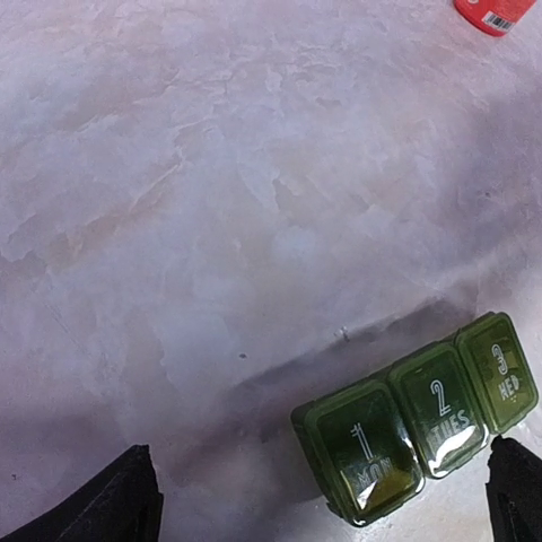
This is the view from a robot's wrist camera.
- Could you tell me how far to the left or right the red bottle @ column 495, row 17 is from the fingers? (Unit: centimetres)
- right: 13.2 cm
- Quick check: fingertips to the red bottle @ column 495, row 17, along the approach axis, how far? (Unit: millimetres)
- 230 mm
